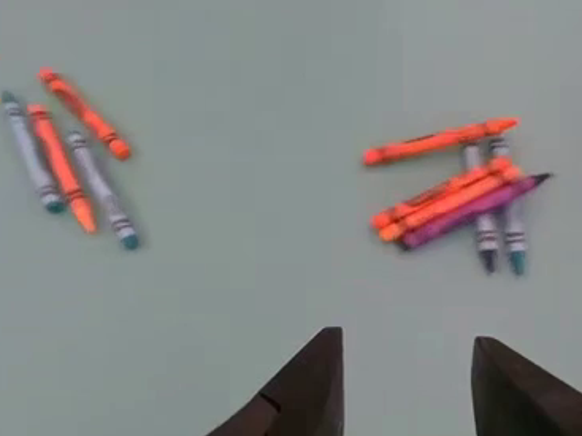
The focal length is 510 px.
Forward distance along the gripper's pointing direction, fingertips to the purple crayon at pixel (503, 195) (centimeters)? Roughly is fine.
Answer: ~18 cm
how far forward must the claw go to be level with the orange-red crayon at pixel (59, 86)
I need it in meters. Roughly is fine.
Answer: ~0.23 m
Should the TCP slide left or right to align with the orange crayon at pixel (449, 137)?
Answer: right
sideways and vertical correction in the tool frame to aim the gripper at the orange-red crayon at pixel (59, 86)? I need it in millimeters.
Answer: 196 mm left; 53 mm up
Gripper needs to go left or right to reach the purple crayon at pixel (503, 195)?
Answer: right
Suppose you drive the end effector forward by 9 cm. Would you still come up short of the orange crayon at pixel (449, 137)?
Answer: yes
